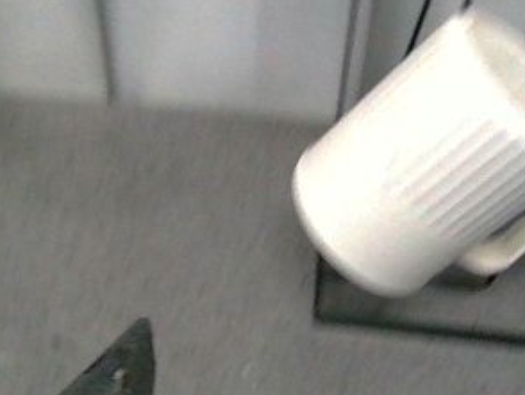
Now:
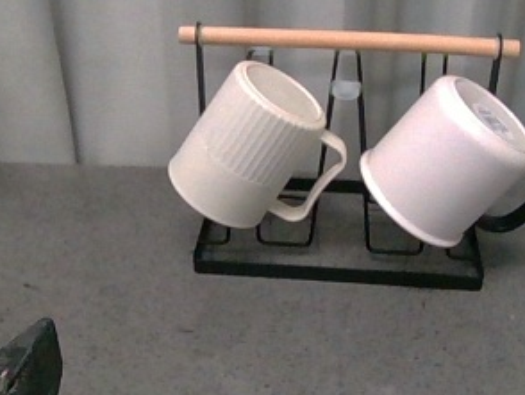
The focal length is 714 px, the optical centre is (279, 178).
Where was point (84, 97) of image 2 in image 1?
[124, 5]
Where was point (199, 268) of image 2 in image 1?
[320, 318]
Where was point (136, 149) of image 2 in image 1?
[202, 83]
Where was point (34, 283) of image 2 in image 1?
[67, 337]
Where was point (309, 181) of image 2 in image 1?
hidden
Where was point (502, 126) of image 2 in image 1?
out of view
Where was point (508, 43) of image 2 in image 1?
out of view
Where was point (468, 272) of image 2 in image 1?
out of view
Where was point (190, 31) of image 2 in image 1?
out of view
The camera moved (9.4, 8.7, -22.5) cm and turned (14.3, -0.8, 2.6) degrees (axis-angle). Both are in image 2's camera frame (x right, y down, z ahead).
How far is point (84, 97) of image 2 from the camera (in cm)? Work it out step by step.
Same point in image 1: (124, 5)
Lens distortion: small
Without the rotation = (124, 5) rotated by (-14.3, 0.8, -2.6) degrees = (135, 193)
Shift in y = 193 - 97 = 96 px
Pixels from centre = 193 - 178 = 15 px
Depth = (focal length · move down - pixels from centre · move ahead) / shift = (714 · 8.7 - 15 · (-22.5)) / 96 = (6211.8 - (-337.5)) / 96 = 6549.3 / 96 = 68.2 cm
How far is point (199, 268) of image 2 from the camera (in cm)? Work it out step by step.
Same point in image 1: (320, 318)
Lens distortion: small
Without the rotation = (320, 318) rotated by (-14.3, 0.8, -2.6) degrees = (345, 515)
Shift in y = 515 - 268 = 247 px
Pixels from centre = 515 - 178 = 337 px
Depth = (focal length · move down - pixels from centre · move ahead) / shift = (714 · 8.7 - 337 · (-22.5)) / 247 = (6211.8 - (-7582.5)) / 247 = 13794.3 / 247 = 55.8 cm
